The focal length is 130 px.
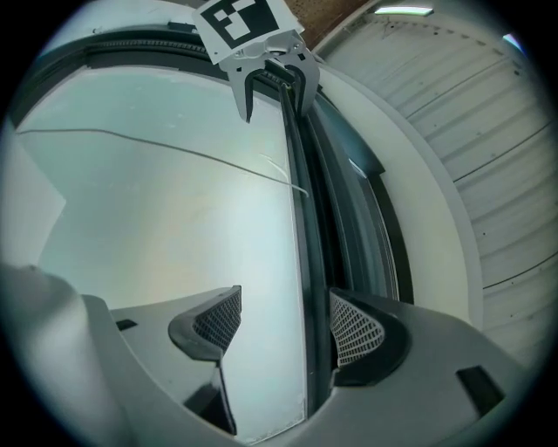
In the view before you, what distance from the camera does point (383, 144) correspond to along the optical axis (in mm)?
699

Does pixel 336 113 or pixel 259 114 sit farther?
pixel 336 113

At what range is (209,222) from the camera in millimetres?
143

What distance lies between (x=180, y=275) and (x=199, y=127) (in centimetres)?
22.3

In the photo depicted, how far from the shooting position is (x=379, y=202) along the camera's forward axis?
2.181ft

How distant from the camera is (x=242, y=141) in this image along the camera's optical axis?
0.700 feet

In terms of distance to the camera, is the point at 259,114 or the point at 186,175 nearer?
the point at 186,175

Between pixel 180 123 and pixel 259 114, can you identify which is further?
pixel 259 114

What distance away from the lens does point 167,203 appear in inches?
4.72

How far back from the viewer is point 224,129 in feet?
0.650

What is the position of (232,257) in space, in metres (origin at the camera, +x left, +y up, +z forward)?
(0.057, -0.039, 0.145)

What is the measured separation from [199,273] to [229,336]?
6.9 centimetres

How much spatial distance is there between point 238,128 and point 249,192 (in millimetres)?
147

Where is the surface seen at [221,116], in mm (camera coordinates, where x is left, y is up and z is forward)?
(117, 212, 205)

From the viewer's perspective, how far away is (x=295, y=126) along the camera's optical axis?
0.185 m

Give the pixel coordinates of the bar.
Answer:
[316, 287]

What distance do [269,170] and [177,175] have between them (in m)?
0.147

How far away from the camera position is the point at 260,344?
0.124m
